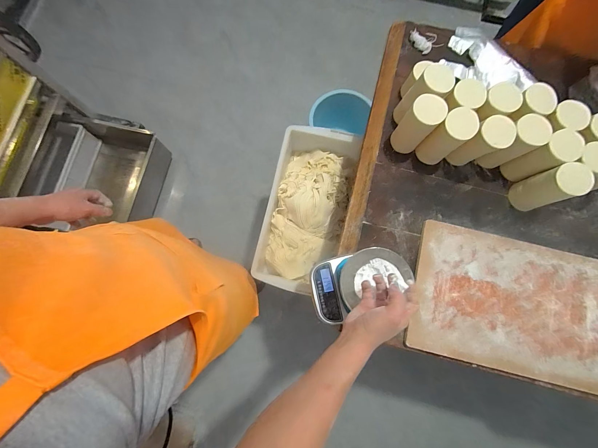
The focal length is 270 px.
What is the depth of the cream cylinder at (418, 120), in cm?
63.6
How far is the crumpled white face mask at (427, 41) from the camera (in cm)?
75.6
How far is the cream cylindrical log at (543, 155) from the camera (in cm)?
63.0
